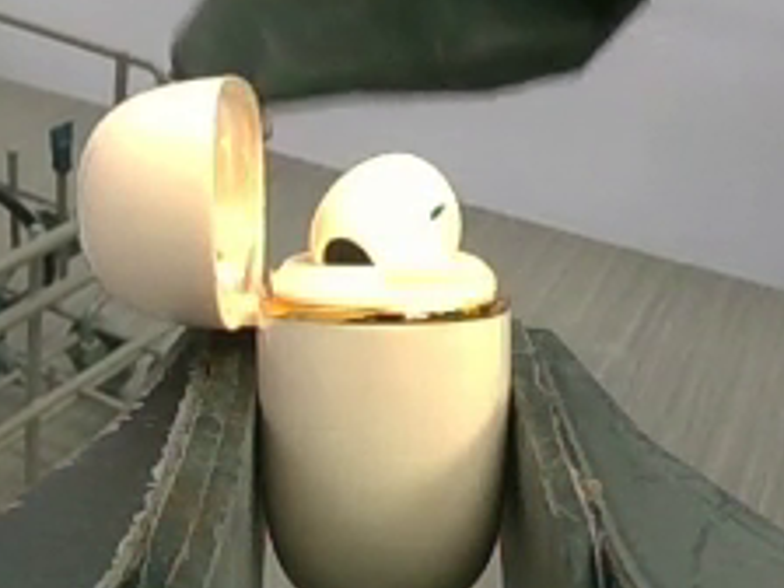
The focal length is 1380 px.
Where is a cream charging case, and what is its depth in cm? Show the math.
Location: (386, 362)
Edge pixels: (174, 86), (482, 566)
Size in the image = sqrt((482 - 174)^2 + (566 - 86)^2) = 570 px
True size: about 4.9 cm
Depth = focal length * true size / size in the image = 1380 * 4.9 / 570 = 11.9 cm
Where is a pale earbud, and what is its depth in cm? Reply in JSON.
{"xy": [393, 211], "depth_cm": 12.9}
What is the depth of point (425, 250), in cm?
12.6
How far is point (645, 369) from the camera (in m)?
0.697
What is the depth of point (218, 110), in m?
0.116
